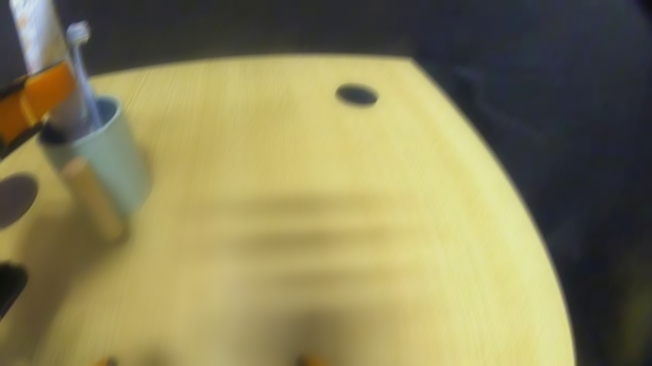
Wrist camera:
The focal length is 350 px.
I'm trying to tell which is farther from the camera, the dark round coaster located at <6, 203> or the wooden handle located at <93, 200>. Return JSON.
{"result": "dark round coaster"}
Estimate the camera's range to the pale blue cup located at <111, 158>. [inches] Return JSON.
{"result_in": 8.8}
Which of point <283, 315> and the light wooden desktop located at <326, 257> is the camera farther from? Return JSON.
{"result": "light wooden desktop located at <326, 257>"}
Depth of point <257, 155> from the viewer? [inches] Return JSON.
{"result_in": 13.2}
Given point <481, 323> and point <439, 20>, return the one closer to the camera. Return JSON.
{"result": "point <481, 323>"}
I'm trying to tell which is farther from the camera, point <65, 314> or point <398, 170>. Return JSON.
{"result": "point <398, 170>"}
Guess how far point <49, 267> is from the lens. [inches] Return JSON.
{"result_in": 8.4}
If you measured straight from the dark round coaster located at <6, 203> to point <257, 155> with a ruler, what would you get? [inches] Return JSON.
{"result_in": 11.5}
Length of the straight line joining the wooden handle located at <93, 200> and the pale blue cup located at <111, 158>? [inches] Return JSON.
{"result_in": 1.8}
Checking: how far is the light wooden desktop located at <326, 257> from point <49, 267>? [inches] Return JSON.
{"result_in": 9.4}
